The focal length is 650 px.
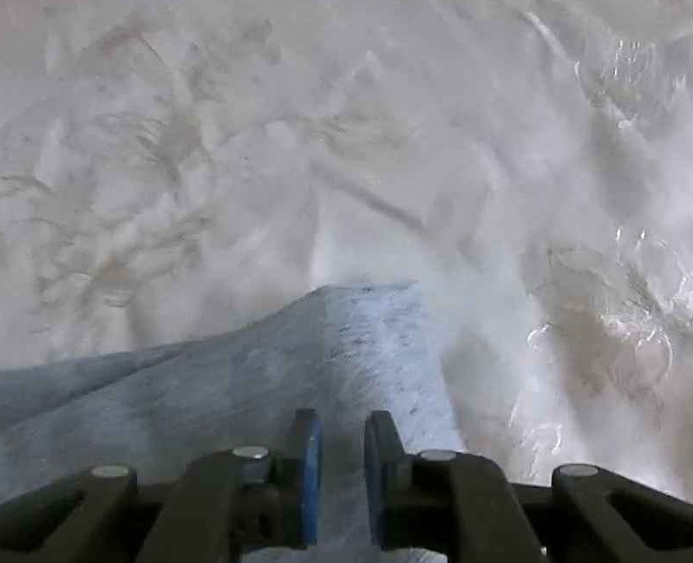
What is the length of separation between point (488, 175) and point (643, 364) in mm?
100

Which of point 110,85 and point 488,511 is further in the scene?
point 110,85

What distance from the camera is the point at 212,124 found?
0.308 meters

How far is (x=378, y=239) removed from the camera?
0.257 m

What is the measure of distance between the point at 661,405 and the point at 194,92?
0.873ft

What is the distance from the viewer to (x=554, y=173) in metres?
0.252

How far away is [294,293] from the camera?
254 millimetres

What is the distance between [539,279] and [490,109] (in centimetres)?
8.7

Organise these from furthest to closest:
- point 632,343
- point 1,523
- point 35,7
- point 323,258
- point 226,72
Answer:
point 35,7, point 226,72, point 323,258, point 632,343, point 1,523

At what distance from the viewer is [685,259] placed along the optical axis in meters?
0.221

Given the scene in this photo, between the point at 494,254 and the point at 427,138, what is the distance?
6.5cm

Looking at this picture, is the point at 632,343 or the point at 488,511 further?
the point at 632,343

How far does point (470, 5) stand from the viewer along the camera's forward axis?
0.310m

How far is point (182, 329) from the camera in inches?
10.13

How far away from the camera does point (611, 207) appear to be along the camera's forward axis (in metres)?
0.239

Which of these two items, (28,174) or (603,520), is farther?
(28,174)

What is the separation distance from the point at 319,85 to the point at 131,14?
0.537 ft

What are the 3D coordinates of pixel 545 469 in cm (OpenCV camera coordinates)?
(6.6, 6.3, 20.1)

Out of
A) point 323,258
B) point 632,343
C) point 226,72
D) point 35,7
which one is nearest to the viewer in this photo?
point 632,343

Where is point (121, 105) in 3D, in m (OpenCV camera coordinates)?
(-0.124, -0.098, 0.332)

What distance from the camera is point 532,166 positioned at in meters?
0.256

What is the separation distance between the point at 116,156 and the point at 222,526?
0.910 ft

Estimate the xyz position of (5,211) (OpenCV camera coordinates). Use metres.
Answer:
(-0.187, -0.039, 0.316)
